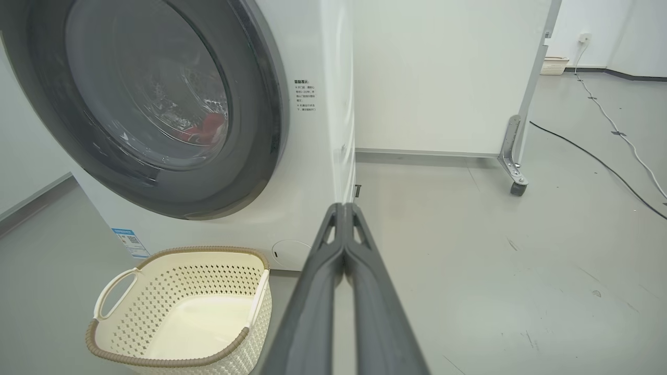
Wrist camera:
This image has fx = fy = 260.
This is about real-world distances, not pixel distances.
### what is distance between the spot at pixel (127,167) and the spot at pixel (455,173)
~1.000 m.

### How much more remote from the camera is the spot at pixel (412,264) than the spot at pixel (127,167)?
~0.188 m.

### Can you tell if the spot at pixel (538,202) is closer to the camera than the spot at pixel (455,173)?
Yep.

